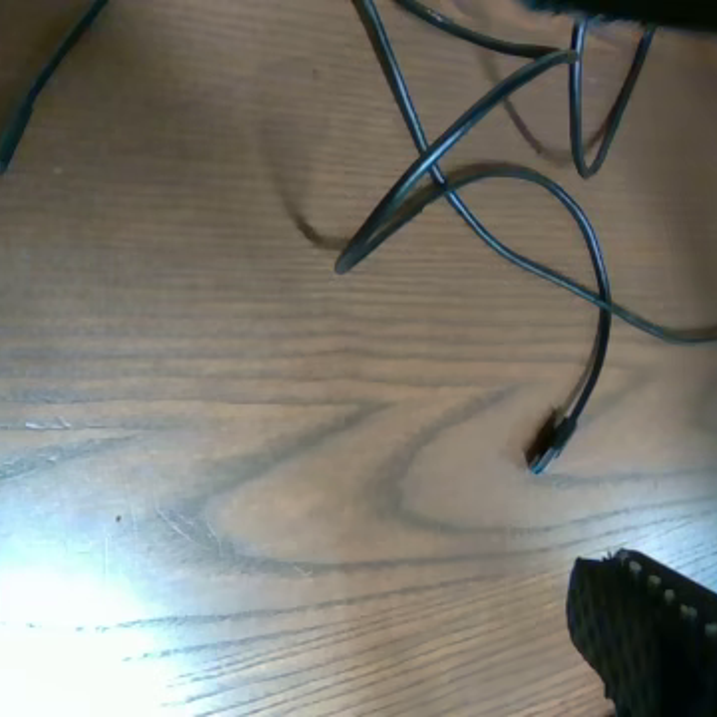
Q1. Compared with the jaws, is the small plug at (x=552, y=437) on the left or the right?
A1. Right.

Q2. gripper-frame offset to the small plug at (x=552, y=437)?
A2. Right: 14.4 centimetres, down: 11.9 centimetres and forward: 22.4 centimetres.

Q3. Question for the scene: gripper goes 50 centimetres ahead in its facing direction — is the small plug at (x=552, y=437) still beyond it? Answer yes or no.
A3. No.

